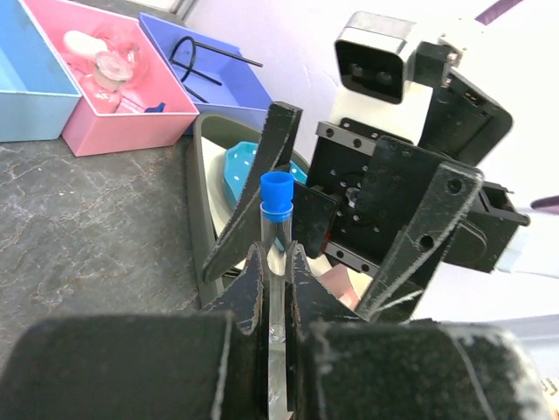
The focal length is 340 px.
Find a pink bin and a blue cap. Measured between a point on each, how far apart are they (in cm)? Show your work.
Pink bin: at (92, 133), depth ~ 35.9 cm
Blue cap: at (276, 184), depth ~ 12.5 cm
Offset in the image plane ~ 21.3 cm
Depth offset = 35.9 - 12.5 = 23.4 cm
Distance = sqrt(offset in the image plane**2 + depth offset**2) = sqrt(21.3**2 + 23.4**2) = 31.6 cm
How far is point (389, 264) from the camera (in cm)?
17.7
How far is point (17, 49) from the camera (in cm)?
36.5
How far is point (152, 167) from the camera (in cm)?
45.0
